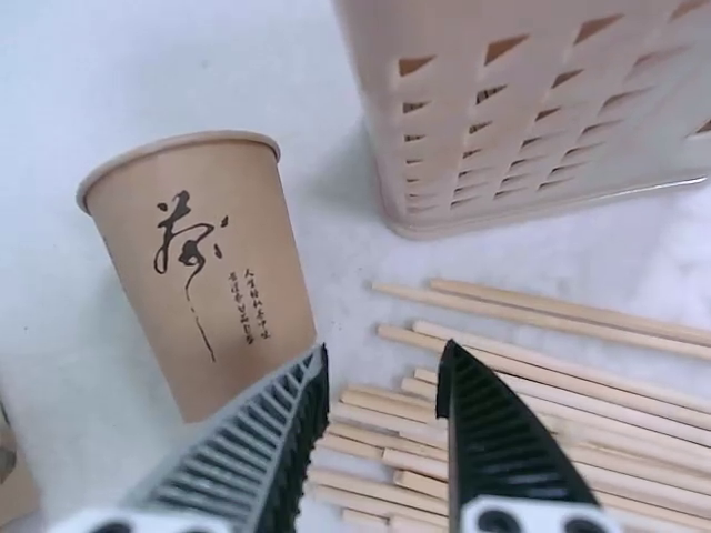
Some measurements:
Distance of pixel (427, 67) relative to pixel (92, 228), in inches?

That's roughly 7.8 in.

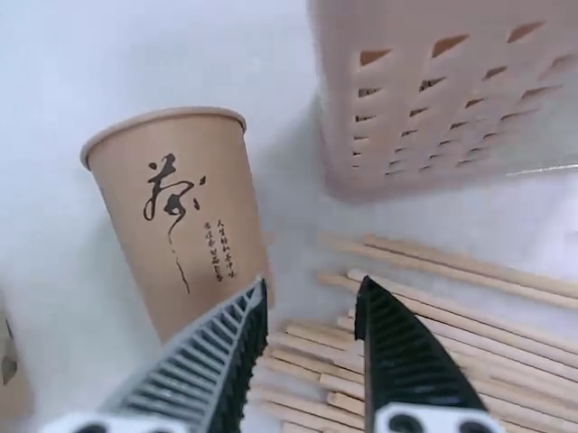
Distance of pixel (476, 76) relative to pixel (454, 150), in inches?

That's roughly 2.4 in.

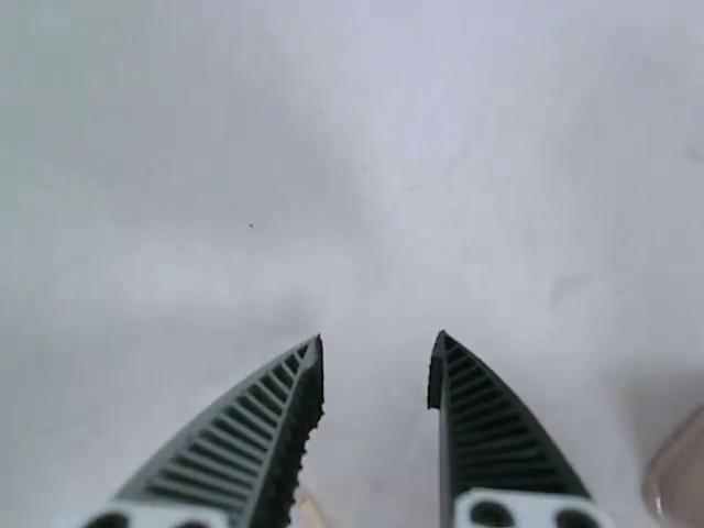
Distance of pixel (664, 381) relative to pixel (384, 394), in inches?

That's roughly 4.0 in.

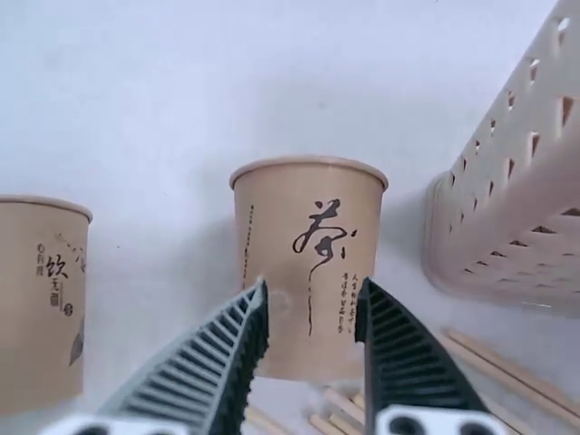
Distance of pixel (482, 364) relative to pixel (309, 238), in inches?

That's roughly 4.7 in.

